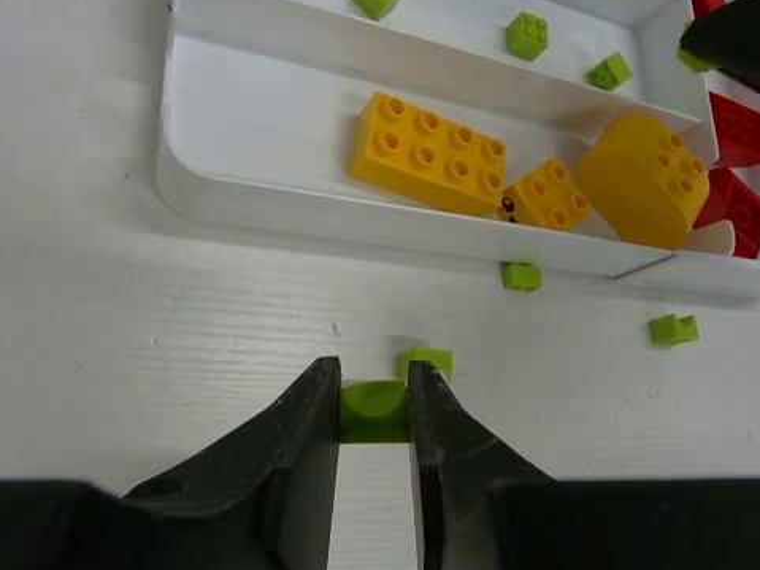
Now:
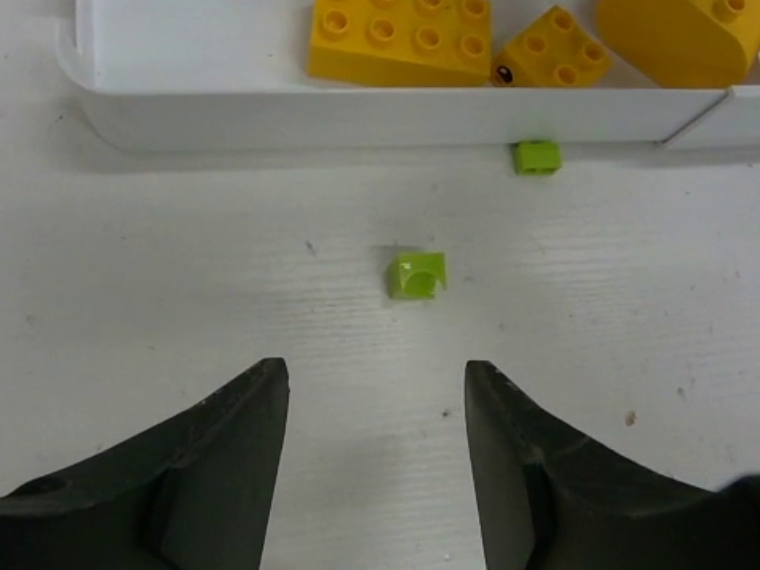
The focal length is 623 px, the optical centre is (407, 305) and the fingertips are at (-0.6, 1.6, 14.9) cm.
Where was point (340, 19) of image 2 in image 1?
[392, 140]
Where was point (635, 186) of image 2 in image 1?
[592, 311]
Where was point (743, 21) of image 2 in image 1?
[689, 200]
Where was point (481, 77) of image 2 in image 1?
[493, 206]
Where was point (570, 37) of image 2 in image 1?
[564, 186]
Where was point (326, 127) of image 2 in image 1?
[368, 229]
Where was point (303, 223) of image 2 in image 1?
[332, 306]
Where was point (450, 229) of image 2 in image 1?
[449, 328]
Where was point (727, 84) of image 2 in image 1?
[673, 248]
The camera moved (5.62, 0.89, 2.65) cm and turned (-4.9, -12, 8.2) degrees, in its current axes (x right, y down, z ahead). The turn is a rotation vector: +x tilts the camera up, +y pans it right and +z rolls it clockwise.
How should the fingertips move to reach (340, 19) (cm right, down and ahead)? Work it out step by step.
In image 1: (392, 140)
Lens distortion: small
Without the rotation = (392, 140) rotated by (4.9, 12, -8.2) degrees = (496, 73)
Shift in x = 496 - 340 = 156 px
Pixels from centre = 496 - 407 = 89 px
Depth = (focal length · move right - pixels from centre · move ahead) / shift = (623 · 5.62 - 89 · 2.65) / 156 = (3501.26 - 235.85) / 156 = 3265.41 / 156 = 20.9 cm
Right of the camera = (x - centre x) · depth / focal length = (340 - 407) · 20.9 / 623 = -2.2 cm
Down from the camera = (y - centre y) · depth / focal length = (19 - 305) · 20.9 / 623 = -9.6 cm
Offset = (right, down, depth) - fingertips = (-2.2, -9.6, 20.9) - (-0.6, 1.6, 14.9) = (-1.6, -11.2, 6.0) cm
Between the fingers? no
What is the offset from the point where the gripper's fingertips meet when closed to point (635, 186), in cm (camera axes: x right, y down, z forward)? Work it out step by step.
In image 1: (592, 311)
Lens distortion: small
Without the rotation = (592, 311) rotated by (4.9, 12, -8.2) degrees = (742, 217)
Shift in x = 742 - 635 = 107 px
Pixels from centre = 742 - 407 = 335 px
Depth = (focal length · move right - pixels from centre · move ahead) / shift = (623 · 5.62 - 335 · 2.65) / 107 = (3501.26 - 887.75) / 107 = 2613.51 / 107 = 24.4 cm
Right of the camera = (x - centre x) · depth / focal length = (635 - 407) · 24.4 / 623 = 8.9 cm
Down from the camera = (y - centre y) · depth / focal length = (186 - 305) · 24.4 / 623 = -4.7 cm
Offset = (right, down, depth) - fingertips = (8.9, -4.7, 24.4) - (-0.6, 1.6, 14.9) = (9.5, -6.3, 9.5) cm
Between the fingers? no
